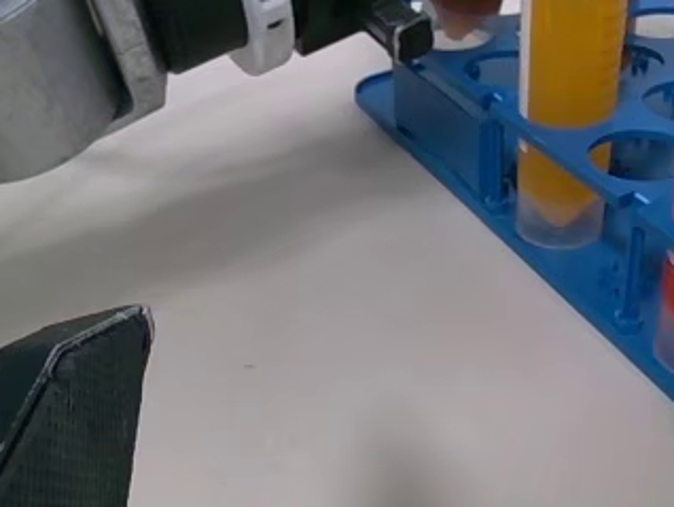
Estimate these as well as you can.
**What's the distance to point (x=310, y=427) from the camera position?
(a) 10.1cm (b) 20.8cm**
(b) 20.8cm

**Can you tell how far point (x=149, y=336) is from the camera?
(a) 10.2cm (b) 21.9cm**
(a) 10.2cm

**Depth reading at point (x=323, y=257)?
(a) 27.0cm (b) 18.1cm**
(a) 27.0cm

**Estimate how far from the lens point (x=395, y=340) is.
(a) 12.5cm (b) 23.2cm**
(b) 23.2cm

